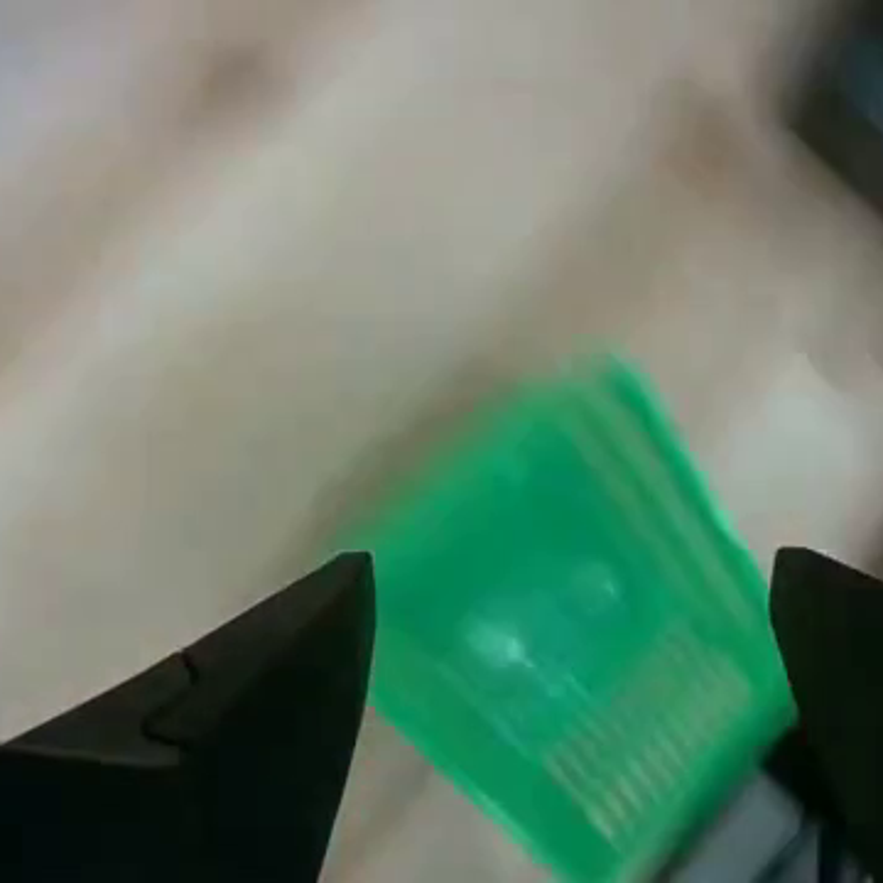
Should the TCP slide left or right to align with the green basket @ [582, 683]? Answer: Hmm, right.
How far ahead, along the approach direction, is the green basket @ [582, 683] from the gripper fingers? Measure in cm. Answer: 16.6 cm from the fingertips.
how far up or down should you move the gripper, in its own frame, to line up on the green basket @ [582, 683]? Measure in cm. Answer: Go 13.8 cm down.
